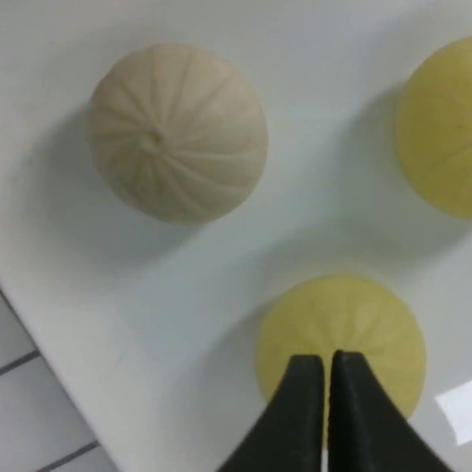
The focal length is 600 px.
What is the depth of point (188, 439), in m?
0.212
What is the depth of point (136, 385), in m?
0.206
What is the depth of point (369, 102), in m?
0.199
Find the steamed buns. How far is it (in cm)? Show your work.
Pixel: (176, 134)
Opposite edges: (98, 86), (259, 180)
Apparent size = √((259 - 98)² + (180 - 86)²) = 186 px
Real size ≈ 4.9 cm
Distance from the camera = focal length · real size / apparent size = 600 · 4.9 / 186 = 15.8 cm
